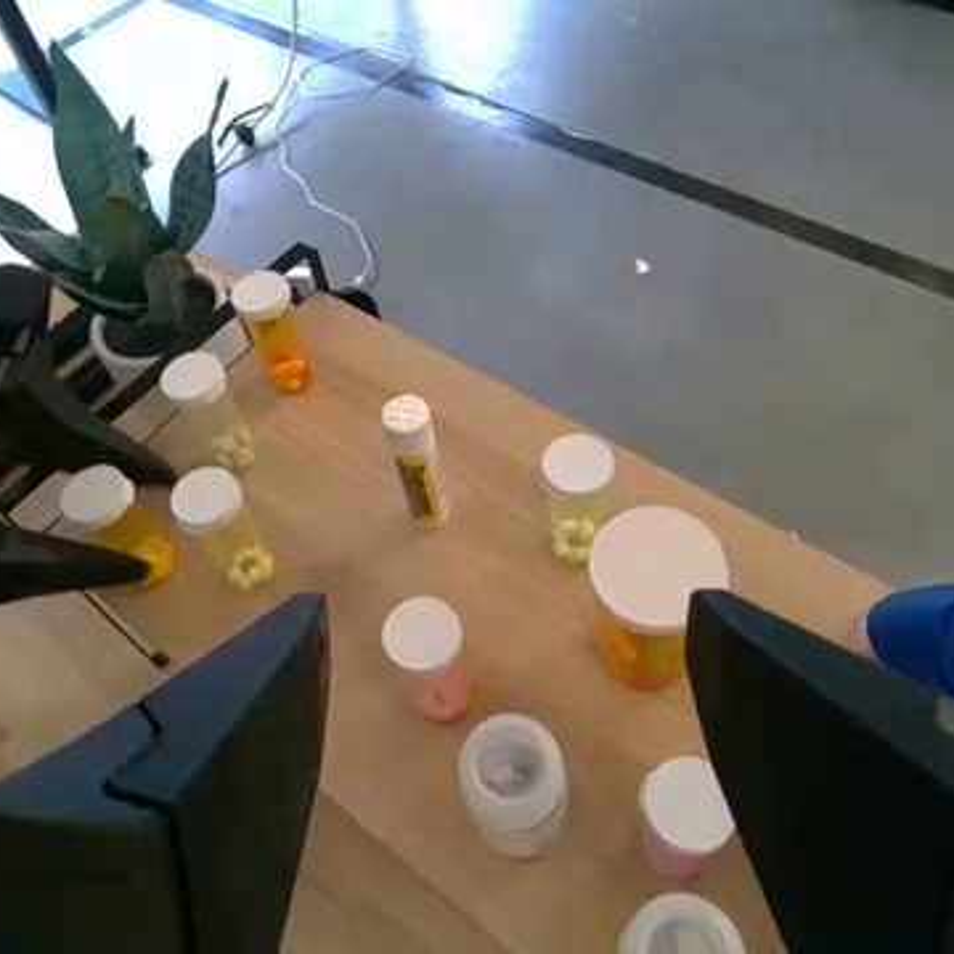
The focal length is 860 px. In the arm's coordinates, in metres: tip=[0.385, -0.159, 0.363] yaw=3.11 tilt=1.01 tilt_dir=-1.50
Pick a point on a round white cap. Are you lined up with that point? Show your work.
Round white cap: pixel (655, 555)
Spot straight below the gripper: (577, 932)
Offset right in the image ≈ 0.037 m
Offset up in the image ≈ 0.102 m
Image right, in the arm's axes = (cos(yaw), sin(yaw)) = (cos(3.11), sin(3.11)) = (-1.000, 0.032)
Image up, in the arm's axes = (-sin(yaw), cos(yaw)) = (-0.032, -1.000)
Move = offset right · image right + offset up · image up = 0.037 · (-1.000, 0.032) + 0.102 · (-0.032, -1.000) = (-0.040, -0.101) m
Target = tip + move = (0.385, -0.159) + (-0.040, -0.101) = (0.345, -0.260) m
Length of the move = √((-0.040)² + (-0.101)²) = 0.109 m
Lined up (within 0.02 m)? 0.109 ≥ 0.02, so no
